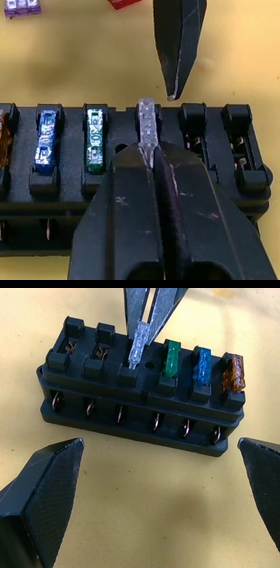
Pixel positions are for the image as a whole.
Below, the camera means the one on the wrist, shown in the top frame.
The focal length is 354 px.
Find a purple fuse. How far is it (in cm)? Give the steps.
Location: (20, 4)
Endpoints: (4, 6), (38, 1)
Size in pixels = √((38 - 4)² + (6 - 1)²) = 34 px
True size ≈ 1.7 cm
Depth = focal length × true size / size in pixels = 354 × 1.7 / 34 = 17.7 cm
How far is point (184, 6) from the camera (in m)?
0.14
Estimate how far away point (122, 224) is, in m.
0.06
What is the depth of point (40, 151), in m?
0.11
